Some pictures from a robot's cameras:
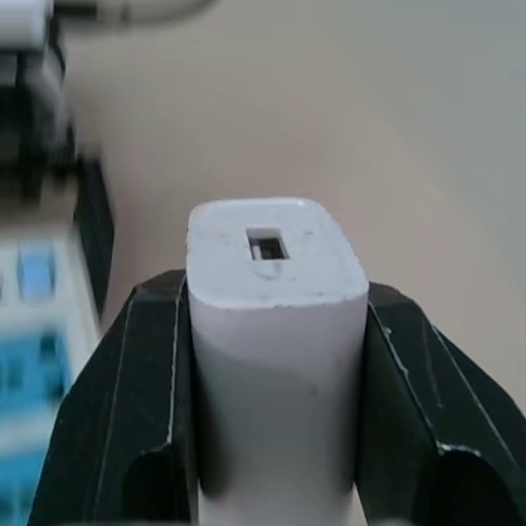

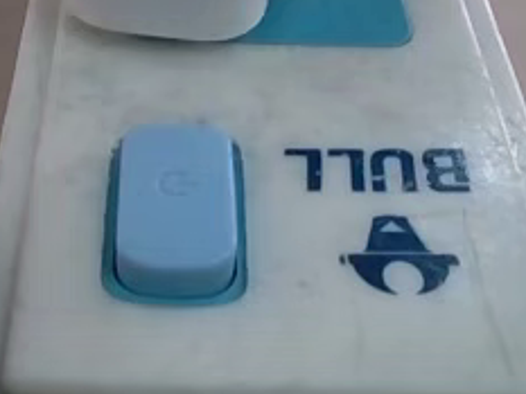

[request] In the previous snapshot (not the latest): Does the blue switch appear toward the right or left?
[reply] Left
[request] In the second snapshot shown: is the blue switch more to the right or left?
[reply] Left
